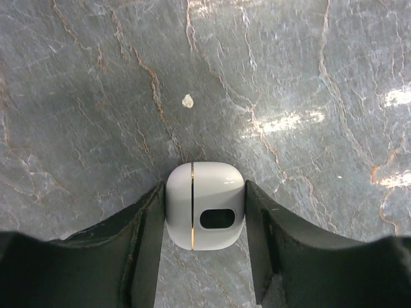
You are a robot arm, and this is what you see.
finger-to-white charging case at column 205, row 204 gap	1.6 centimetres.
